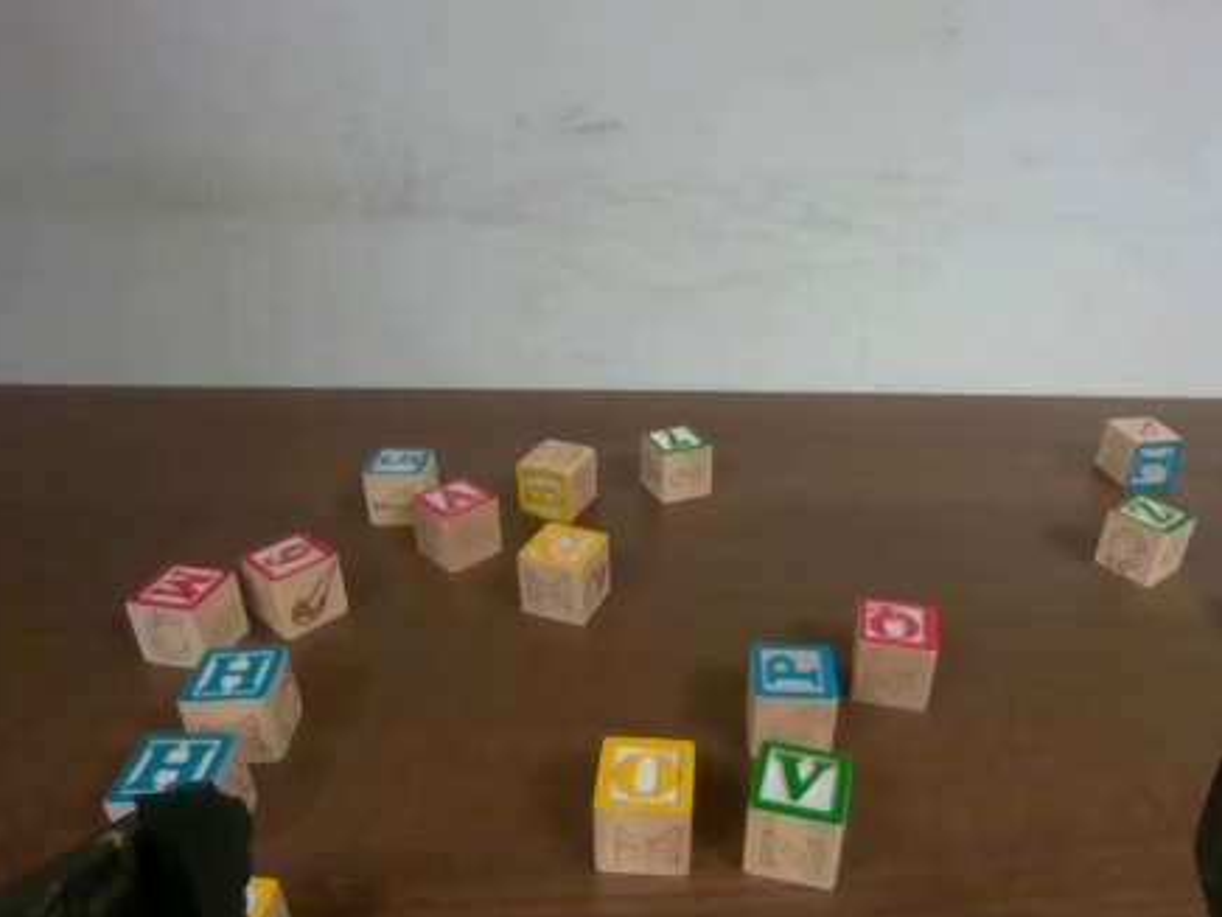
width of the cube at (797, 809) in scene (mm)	28
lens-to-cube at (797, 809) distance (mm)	275
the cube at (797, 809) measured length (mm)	41
